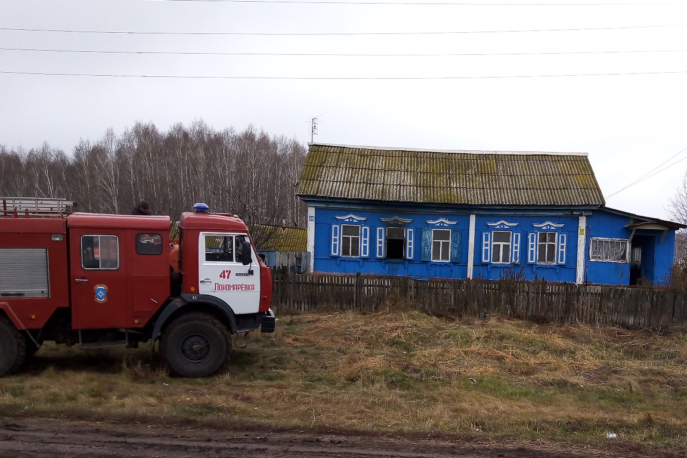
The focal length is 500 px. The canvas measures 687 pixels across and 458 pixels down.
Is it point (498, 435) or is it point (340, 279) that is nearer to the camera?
point (498, 435)

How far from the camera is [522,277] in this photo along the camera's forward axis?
18.1 m

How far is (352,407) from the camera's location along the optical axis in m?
6.67

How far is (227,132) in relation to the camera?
166 feet

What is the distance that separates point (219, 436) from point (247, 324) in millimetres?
2974

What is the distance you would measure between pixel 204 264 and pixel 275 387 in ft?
7.40

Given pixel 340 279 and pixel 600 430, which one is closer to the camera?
pixel 600 430

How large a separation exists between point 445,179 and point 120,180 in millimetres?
30302

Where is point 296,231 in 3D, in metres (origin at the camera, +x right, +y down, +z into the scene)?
(-2.60, 0.15, 27.77)

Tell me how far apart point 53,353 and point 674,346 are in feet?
41.4

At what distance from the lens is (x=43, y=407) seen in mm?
6316

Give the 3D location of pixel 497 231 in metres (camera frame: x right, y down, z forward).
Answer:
(5.89, 0.10, 19.12)

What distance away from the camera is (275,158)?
4809cm

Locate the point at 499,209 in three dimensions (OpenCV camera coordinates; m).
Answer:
(5.91, -0.73, 18.98)

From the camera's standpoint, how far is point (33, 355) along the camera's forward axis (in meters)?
8.72

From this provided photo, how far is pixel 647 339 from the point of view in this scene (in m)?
11.6

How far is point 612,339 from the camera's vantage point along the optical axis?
11547 millimetres

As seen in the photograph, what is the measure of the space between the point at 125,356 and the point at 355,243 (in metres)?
11.2

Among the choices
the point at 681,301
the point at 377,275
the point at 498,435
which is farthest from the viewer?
the point at 377,275

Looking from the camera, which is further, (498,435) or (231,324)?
(231,324)

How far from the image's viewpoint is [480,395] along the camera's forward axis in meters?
7.33

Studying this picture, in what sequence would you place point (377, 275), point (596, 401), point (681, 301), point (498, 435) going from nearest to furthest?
point (498, 435) < point (596, 401) < point (681, 301) < point (377, 275)

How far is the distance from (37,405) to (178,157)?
133 ft
